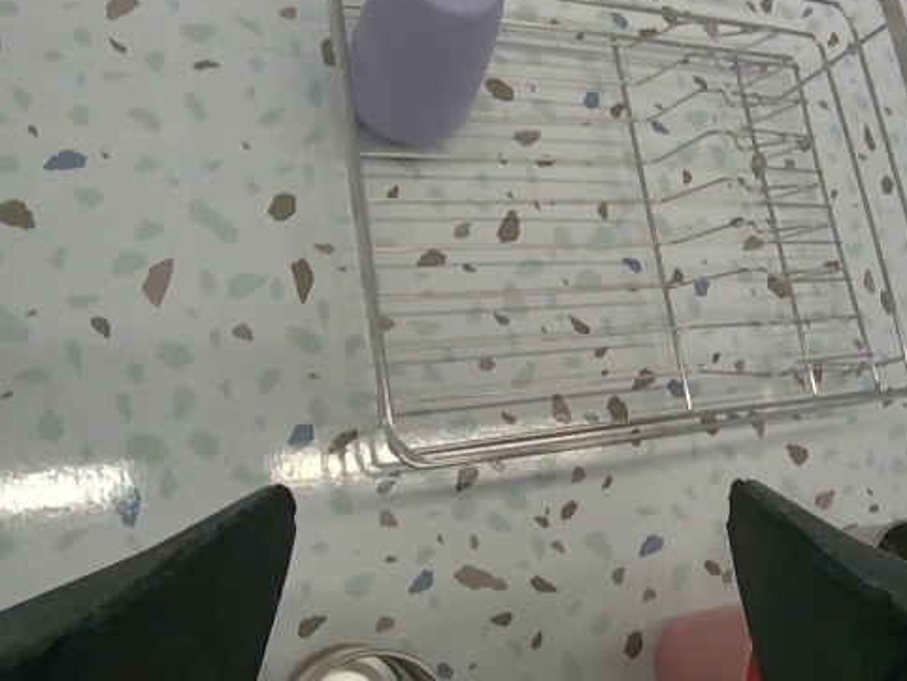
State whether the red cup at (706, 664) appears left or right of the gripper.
right
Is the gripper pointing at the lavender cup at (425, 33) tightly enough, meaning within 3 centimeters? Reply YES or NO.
NO
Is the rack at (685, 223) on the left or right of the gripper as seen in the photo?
right
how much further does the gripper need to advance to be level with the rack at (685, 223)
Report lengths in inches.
14.2 inches
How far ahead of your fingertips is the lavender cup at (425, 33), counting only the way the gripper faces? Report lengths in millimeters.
278 millimeters
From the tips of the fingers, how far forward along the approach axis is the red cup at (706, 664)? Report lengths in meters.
0.061 meters
